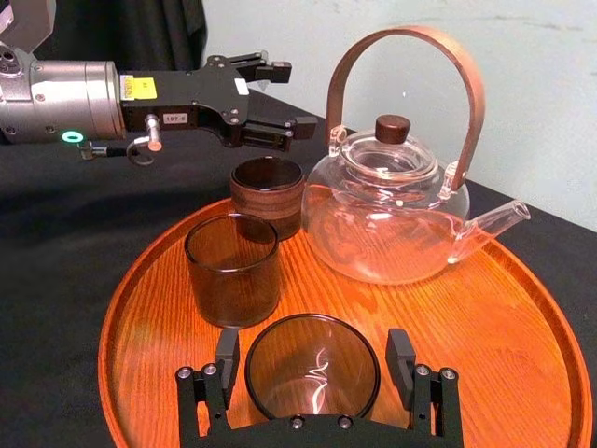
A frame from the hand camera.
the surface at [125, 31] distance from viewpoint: 33.2 inches
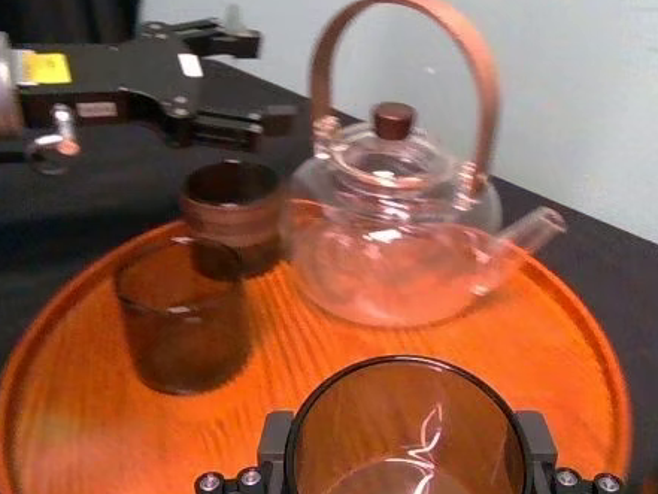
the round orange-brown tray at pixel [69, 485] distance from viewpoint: 11.0 inches
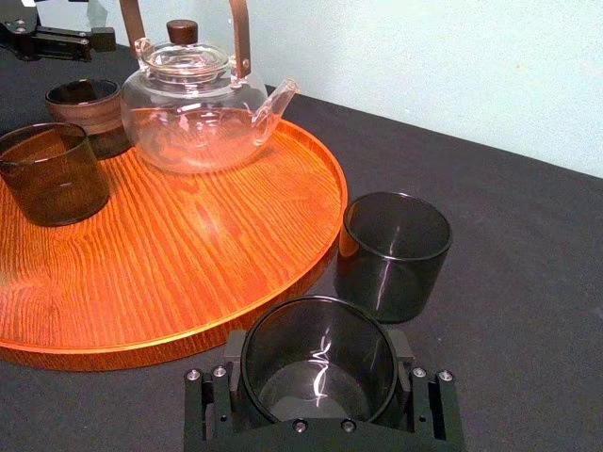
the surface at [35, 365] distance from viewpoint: 8.2 inches
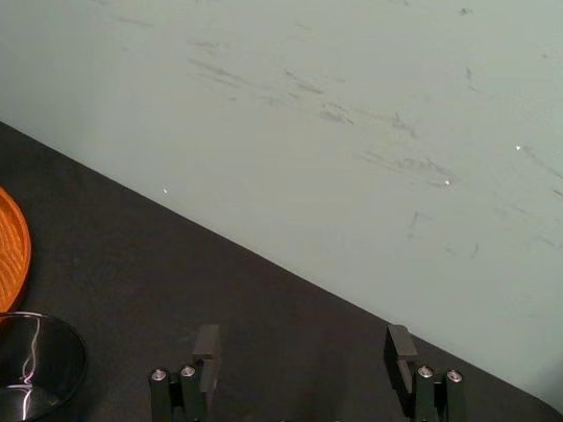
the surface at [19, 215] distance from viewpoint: 13.7 inches
